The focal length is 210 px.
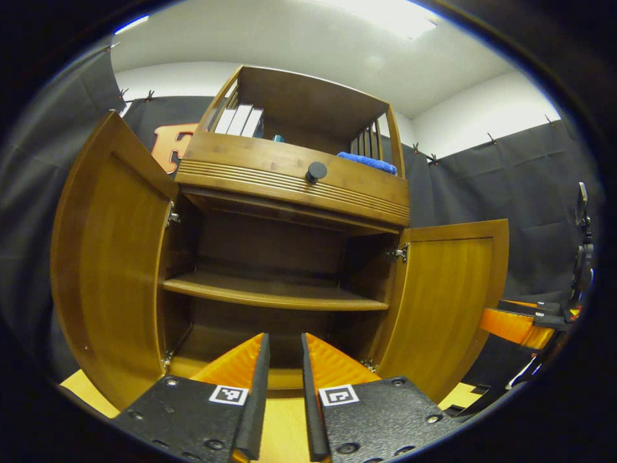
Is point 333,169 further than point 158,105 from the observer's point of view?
No

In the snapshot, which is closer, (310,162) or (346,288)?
(310,162)

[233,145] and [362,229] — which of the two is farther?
[362,229]

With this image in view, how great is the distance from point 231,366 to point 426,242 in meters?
0.429

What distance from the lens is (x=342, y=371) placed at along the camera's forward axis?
3.24 inches

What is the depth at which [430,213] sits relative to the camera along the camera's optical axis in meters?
1.055

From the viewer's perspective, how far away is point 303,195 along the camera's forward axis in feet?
1.326

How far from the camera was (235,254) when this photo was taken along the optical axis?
0.678 m

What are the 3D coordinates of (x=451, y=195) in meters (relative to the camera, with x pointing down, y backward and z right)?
(-0.231, -0.942, 0.813)

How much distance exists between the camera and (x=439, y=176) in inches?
40.18

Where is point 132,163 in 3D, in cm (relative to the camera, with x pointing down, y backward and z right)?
(-10.0, -17.1, -21.5)

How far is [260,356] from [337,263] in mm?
720

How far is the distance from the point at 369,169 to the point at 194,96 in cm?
103.8

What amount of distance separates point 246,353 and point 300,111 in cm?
90.1

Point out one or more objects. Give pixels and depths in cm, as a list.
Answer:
- cabinet (290, 187): 39.9 cm

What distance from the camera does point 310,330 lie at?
75.9cm

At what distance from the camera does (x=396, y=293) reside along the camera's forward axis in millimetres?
446

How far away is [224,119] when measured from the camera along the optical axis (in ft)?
1.534
